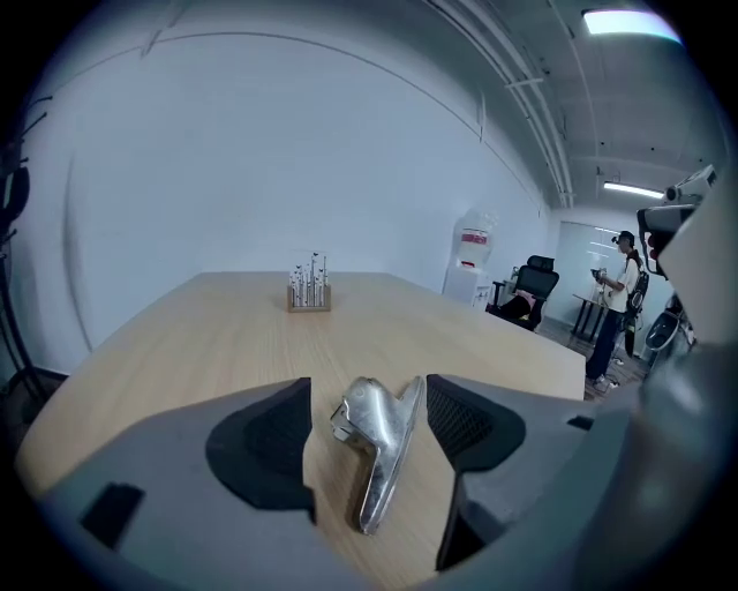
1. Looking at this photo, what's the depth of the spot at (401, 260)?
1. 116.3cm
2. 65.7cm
1
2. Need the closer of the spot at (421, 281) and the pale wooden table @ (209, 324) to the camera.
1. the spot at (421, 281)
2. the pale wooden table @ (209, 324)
2
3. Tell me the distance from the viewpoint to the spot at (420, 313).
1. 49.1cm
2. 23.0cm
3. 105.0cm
1
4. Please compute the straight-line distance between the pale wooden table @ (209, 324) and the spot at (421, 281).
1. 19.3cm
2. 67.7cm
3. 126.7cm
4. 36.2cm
3
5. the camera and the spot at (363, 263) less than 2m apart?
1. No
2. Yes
2
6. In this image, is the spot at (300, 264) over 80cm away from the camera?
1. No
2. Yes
1
